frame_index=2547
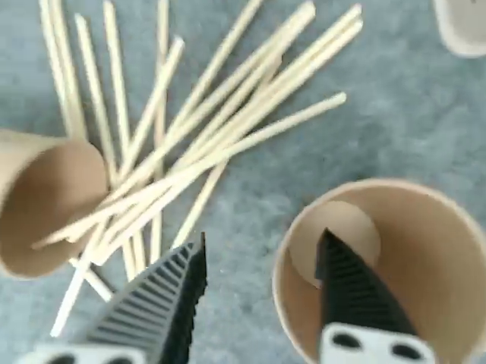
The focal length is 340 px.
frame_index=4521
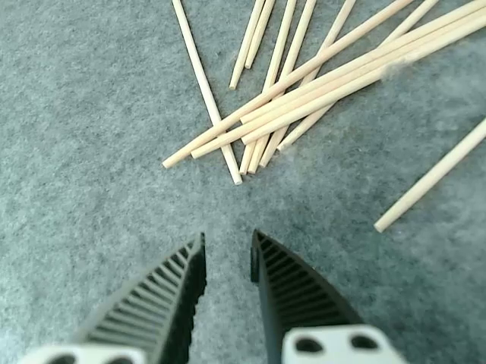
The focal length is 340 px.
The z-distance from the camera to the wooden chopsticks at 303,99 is 0.156m.
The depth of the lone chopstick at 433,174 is 0.132m.
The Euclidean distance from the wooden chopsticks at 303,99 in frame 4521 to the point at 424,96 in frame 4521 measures 0.051m.
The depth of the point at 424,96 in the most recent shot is 0.151m.
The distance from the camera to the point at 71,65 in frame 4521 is 0.218m.
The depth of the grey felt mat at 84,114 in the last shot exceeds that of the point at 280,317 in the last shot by 0.120m.
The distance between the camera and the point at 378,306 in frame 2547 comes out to 0.087m.
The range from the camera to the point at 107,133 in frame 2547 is 0.190m.
